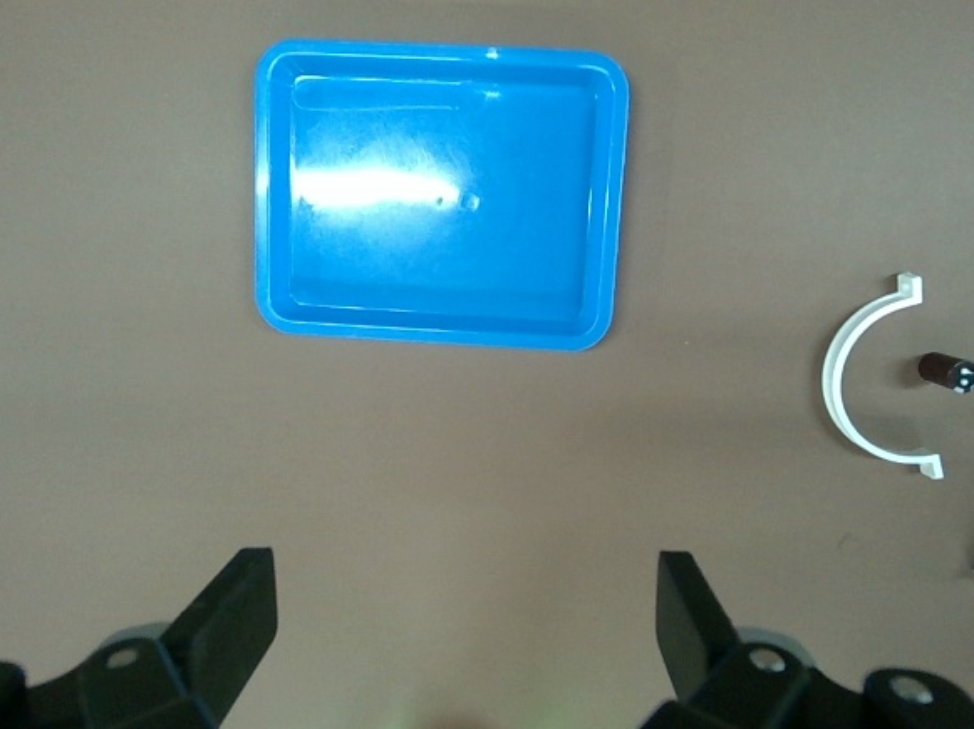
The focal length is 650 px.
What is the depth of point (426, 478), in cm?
65.7
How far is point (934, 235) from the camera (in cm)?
60.2
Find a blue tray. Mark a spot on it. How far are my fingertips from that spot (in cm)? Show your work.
Where the fingertips would meet: pixel (465, 588), depth ≈ 16.4 cm
Blue tray: pixel (440, 180), depth ≈ 61.1 cm
Forward = object depth - fingertip depth = 61.1 - 16.4 = 44.7 cm
Right of the fingertips ≈ -5.2 cm
Down from the fingertips ≈ -21.5 cm
Distance = √(forward² + right² + down²) = √(44.7² + (-5.2)² + (-21.5)²) = 49.9 cm
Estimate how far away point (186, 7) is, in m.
0.596
